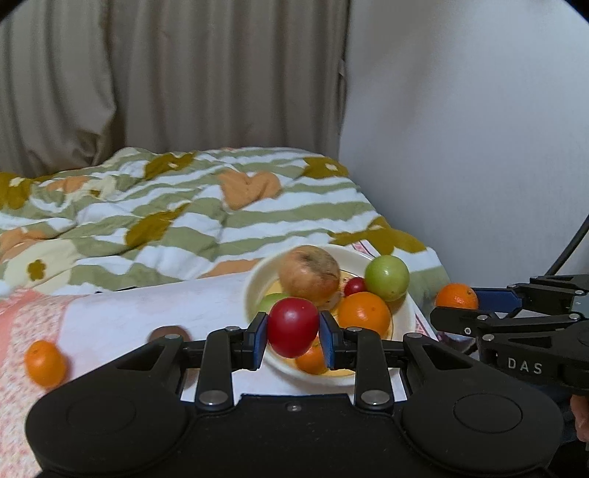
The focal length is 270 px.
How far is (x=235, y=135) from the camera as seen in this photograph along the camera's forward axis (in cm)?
128.5

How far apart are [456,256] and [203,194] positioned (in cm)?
79.0

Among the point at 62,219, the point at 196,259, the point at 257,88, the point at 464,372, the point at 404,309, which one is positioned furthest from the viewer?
the point at 257,88

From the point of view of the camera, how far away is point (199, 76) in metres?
1.026

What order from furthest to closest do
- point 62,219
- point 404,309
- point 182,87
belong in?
point 182,87 > point 62,219 > point 404,309

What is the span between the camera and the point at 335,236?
0.680 metres

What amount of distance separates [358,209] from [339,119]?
2.189 ft

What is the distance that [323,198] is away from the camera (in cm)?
88.0

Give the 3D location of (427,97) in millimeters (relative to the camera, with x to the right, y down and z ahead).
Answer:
(427, -512, 694)

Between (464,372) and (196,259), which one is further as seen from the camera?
(196,259)

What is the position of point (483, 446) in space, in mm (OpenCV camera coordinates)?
(39, 39, 36)

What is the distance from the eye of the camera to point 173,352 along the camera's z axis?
0.086m

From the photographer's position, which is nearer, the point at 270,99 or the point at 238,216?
the point at 238,216

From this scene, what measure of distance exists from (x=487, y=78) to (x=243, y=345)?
810 millimetres

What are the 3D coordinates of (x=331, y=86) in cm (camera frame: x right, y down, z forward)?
(17.8, -83.3, 114.4)

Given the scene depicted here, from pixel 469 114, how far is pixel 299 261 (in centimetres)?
68.2

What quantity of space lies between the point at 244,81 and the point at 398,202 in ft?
2.958

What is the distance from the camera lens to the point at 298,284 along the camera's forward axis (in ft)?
0.947

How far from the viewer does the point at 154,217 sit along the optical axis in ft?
2.336

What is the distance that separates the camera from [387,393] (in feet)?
0.207

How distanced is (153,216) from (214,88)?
76.5 centimetres

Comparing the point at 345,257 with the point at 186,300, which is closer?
the point at 186,300

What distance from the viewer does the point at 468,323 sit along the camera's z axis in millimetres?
142
